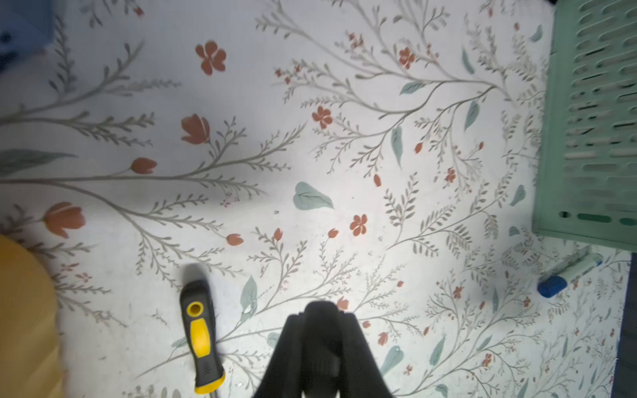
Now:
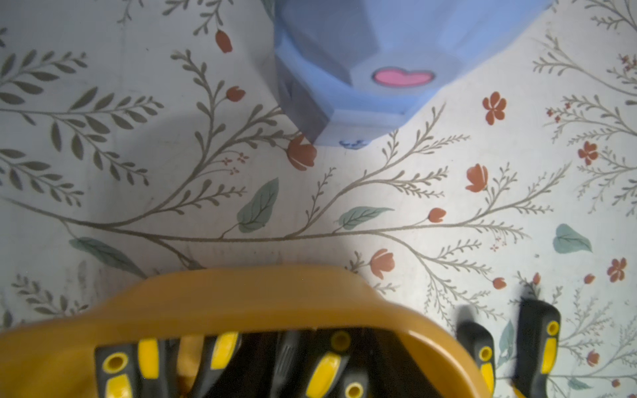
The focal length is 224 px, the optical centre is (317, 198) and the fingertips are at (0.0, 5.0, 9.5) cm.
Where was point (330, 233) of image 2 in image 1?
out of view
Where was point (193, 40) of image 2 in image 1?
out of view
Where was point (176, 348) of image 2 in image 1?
out of view
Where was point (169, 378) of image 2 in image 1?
out of view
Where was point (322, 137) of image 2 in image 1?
out of view
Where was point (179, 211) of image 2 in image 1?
out of view
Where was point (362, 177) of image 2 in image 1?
[18, 112]
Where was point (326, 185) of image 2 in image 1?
out of view
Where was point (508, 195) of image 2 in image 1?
[236, 150]
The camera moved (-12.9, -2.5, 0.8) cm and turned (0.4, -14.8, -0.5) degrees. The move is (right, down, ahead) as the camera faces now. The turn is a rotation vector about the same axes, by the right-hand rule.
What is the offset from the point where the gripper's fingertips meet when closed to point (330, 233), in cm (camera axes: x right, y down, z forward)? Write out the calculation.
In image 1: out of view, so can't triangulate
Estimated depth ~ 12.3 cm
Right of the camera = (x - centre x) * depth / focal length = (330 - 317) * 12.3 / 224 = 0.7 cm
Down from the camera = (y - centre y) * depth / focal length = (233 - 198) * 12.3 / 224 = 1.9 cm
From the fingertips = (right, down, depth) - fingertips = (0.7, 1.9, 12.3) - (0.0, 5.0, 9.5) = (0.7, -3.1, 2.8) cm
Is that point where the fingertips would close? no
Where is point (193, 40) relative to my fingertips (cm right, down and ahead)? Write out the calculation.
In image 1: out of view, so can't triangulate
Estimated depth ~ 10.6 cm
Right of the camera ~ -5.9 cm
Down from the camera ~ -7.1 cm
From the fingertips = (right, down, depth) - fingertips = (-5.9, -7.1, 10.6) - (0.0, 5.0, 9.5) = (-5.9, -12.1, 1.1) cm
Is that point where the fingertips would close? no
